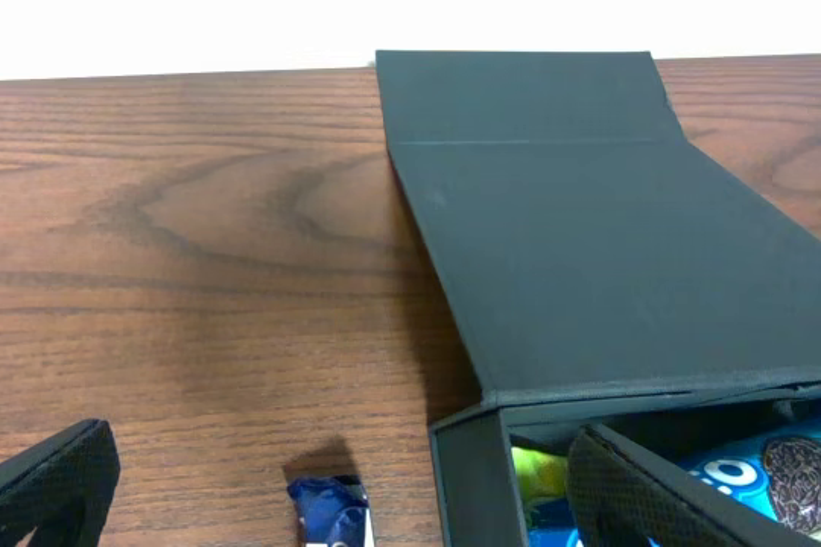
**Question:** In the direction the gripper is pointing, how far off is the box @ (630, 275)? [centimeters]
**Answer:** Close to 12.9 cm.

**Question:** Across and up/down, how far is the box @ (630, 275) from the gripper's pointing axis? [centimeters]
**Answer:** Move 13.3 cm to the right and 2.6 cm down.

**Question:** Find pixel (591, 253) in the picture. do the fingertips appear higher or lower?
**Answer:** The fingertips are lower in the picture.

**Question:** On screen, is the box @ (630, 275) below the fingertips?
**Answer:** No.

